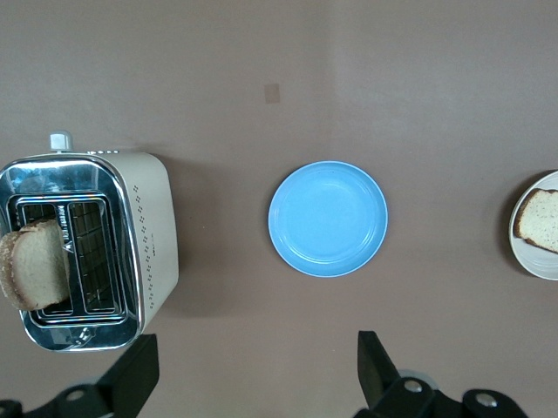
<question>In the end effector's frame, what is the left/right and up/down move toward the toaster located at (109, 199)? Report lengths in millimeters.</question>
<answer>Left: 189 mm, up: 57 mm</answer>
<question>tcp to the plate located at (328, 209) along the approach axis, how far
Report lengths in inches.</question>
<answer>About 16 in</answer>
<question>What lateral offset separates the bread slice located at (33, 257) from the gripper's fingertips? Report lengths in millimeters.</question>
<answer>Left: 270 mm</answer>
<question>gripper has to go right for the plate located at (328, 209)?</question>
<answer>Yes</answer>
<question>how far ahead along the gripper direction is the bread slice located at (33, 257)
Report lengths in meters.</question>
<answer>About 0.21 m</answer>
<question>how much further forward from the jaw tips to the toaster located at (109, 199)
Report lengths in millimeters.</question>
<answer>About 229 mm</answer>
